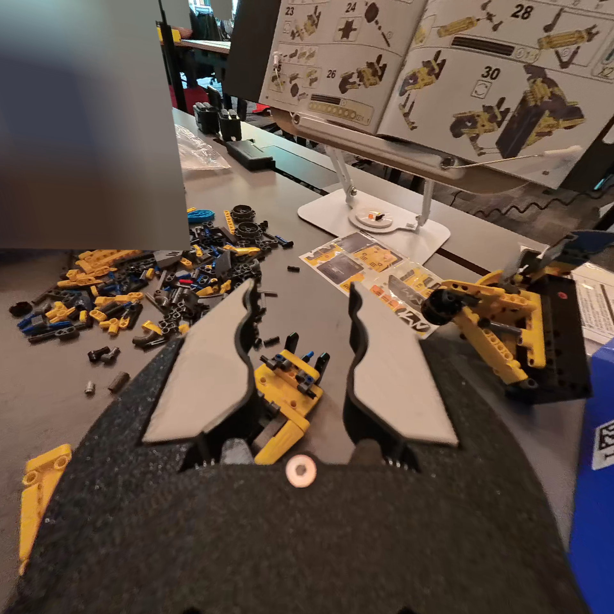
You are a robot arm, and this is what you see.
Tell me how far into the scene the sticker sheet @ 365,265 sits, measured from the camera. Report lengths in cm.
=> The sticker sheet @ 365,265 sits about 35.3 cm away.
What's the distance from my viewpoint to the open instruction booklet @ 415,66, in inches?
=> Roughly 9.4 in from the viewpoint.
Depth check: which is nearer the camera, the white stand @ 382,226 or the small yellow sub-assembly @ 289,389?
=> Should be the small yellow sub-assembly.
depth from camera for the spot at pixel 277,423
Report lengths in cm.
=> Approximately 18.8 cm.
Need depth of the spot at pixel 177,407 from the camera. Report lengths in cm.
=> Close to 6.8 cm.
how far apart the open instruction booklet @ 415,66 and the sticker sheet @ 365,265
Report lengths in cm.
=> Somewhere around 20.3 cm.
